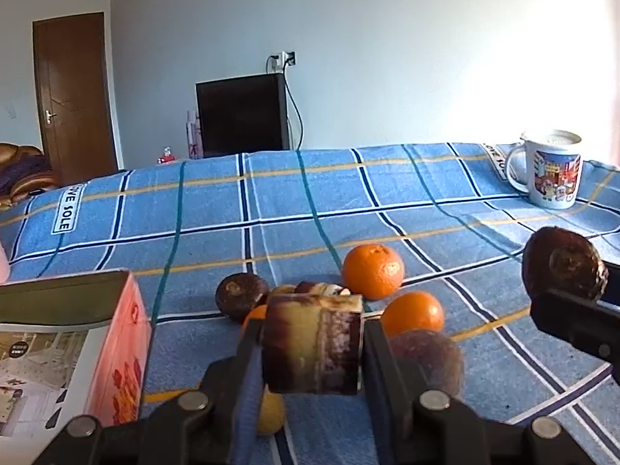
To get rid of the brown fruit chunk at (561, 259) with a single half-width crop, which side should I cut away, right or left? right
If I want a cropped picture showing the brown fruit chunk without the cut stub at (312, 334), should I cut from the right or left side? left
